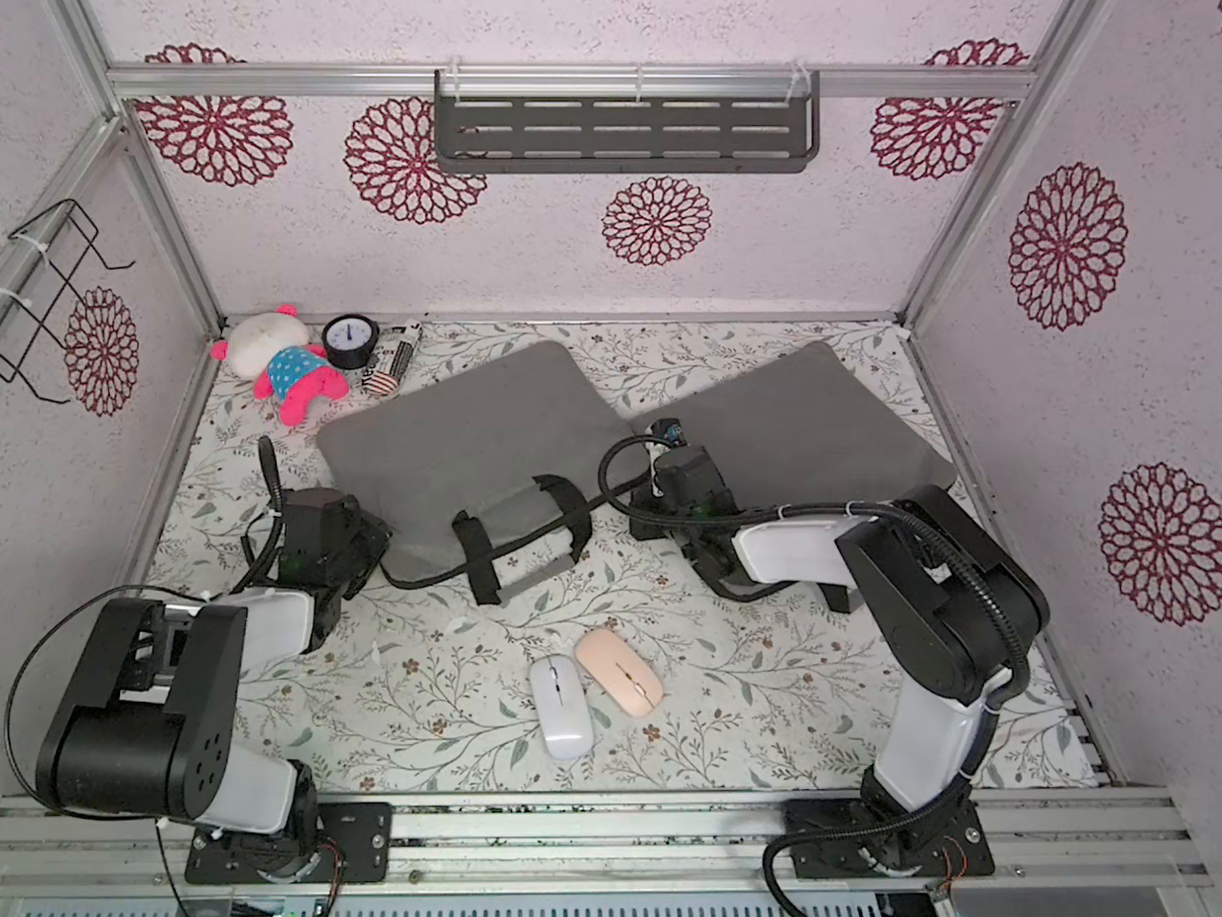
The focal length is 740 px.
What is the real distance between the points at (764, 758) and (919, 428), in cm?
55.4
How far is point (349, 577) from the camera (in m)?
0.81
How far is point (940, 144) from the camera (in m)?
1.05
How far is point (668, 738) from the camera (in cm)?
82.5
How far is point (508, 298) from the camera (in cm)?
126.2
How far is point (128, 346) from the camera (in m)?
1.04
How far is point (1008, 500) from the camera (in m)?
1.06
